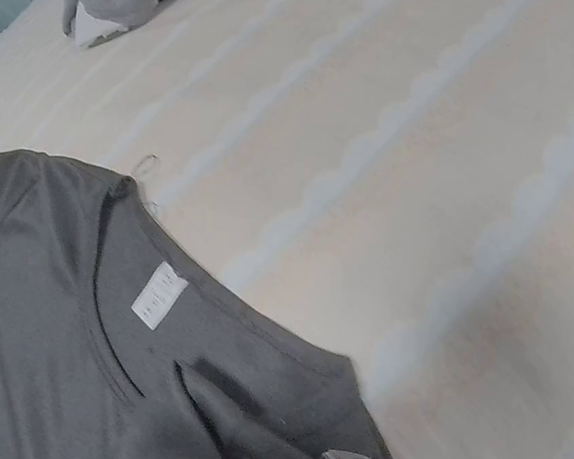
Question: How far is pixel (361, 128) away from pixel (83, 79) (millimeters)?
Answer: That's roughly 321 mm.

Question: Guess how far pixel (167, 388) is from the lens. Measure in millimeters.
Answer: 140 mm from the camera.

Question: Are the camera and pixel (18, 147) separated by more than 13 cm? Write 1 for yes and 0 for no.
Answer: 1

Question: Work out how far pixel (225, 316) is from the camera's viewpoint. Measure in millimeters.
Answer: Roughly 161 mm.

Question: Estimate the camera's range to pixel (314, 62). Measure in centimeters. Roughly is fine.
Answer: The camera is 24 cm from pixel (314, 62).

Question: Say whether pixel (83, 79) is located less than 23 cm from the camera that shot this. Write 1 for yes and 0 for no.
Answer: 0

